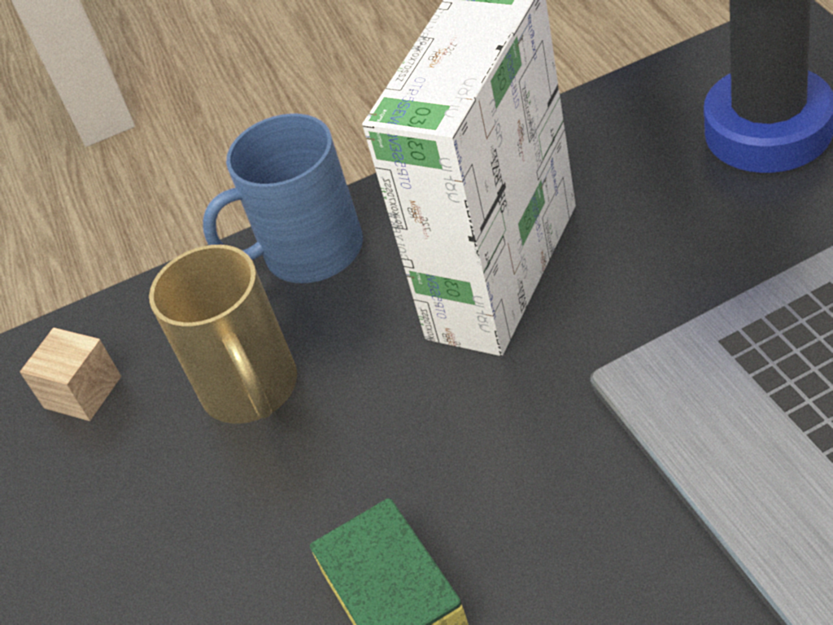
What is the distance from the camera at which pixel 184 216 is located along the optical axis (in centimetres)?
228.2

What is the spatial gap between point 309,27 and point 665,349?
1.866 meters

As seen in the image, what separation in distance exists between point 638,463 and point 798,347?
0.443 feet

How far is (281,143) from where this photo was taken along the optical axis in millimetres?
1001

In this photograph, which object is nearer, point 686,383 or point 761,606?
point 761,606

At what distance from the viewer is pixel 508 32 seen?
0.823 m

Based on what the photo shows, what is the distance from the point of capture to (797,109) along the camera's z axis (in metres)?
0.969

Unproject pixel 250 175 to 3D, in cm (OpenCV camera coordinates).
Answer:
(-13.0, -10.7, 99.8)

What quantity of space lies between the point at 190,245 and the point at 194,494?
1.382m

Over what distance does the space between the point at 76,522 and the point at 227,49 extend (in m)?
1.849

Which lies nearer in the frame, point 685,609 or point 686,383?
point 685,609

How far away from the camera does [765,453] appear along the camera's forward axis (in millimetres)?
807

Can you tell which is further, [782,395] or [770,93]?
[770,93]

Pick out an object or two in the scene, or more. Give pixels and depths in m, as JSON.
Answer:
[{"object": "mug", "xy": [296, 210], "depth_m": 0.950}, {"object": "box", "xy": [474, 167], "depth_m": 0.806}]

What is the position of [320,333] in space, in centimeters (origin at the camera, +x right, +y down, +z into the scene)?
(-7.3, 1.6, 96.7)

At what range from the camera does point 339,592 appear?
77.6 cm

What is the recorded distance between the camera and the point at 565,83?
232.2 cm

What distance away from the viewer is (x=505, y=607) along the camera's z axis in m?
0.784
